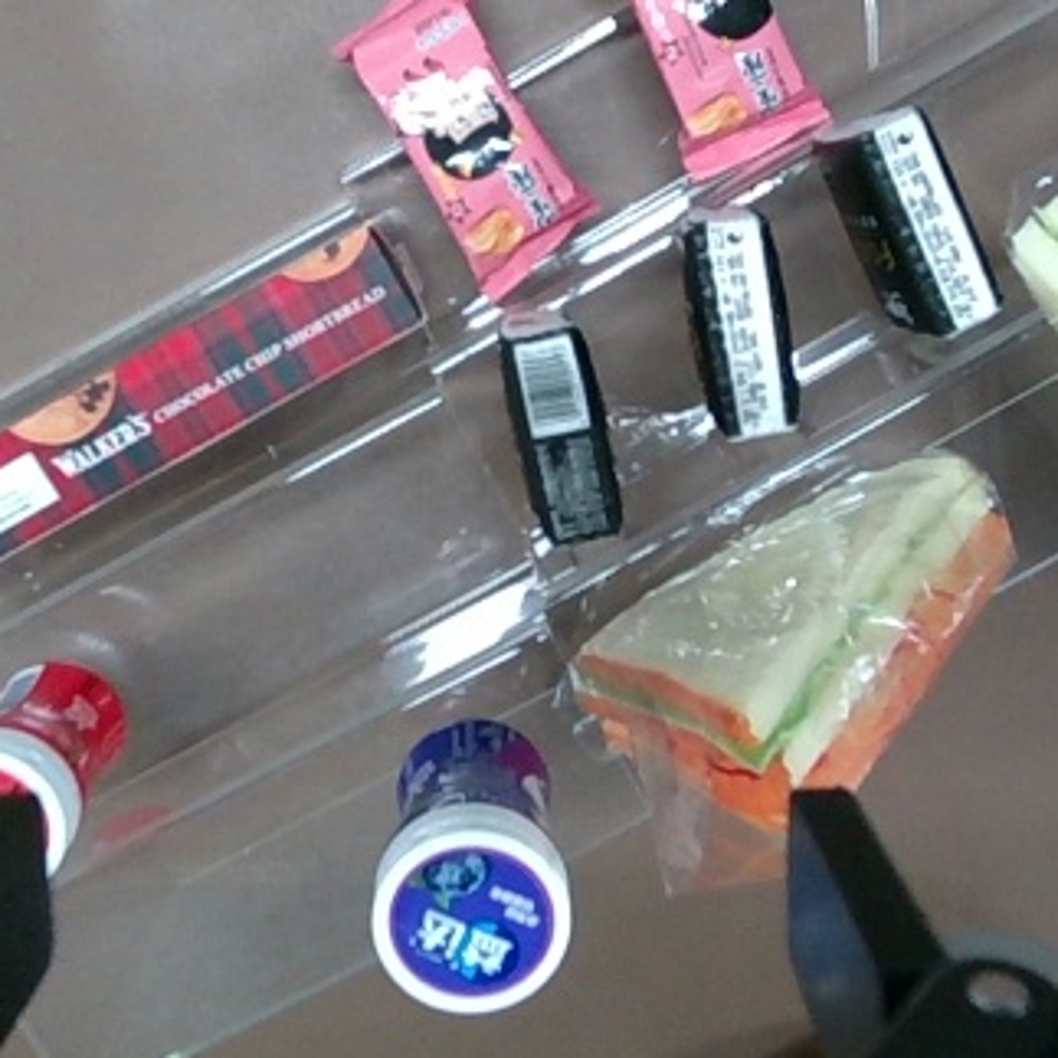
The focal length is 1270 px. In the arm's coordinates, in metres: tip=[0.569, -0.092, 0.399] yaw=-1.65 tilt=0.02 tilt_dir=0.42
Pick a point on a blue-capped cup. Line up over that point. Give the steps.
Blue-capped cup: at (470, 908)
Spot straight below the gripper: (498, 389)
Gap right in the picture ≈ -0.006 m
Gap up in the picture ≈ -0.113 m
Picture right, in the arm's axes = (cos(yaw), sin(yaw)) = (cos(-1.65), sin(-1.65)) = (-0.079, -0.997)
Picture up, in the arm's axes = (-sin(yaw), cos(yaw)) = (0.997, -0.079)
Move = gap right * picture right + gap up * picture up = -0.006 * (-0.079, -0.997) + (-0.113) * (0.997, -0.079) = (-0.112, 0.015) m
Goal = tip + move = (0.569, -0.092) + (-0.112, 0.015) = (0.457, -0.077) m
Length of the move = sqrt((-0.112)^2 + 0.015^2) = 0.113 m
Lined up to begin with (within 0.02 m)? 0.113 >= 0.02, so no
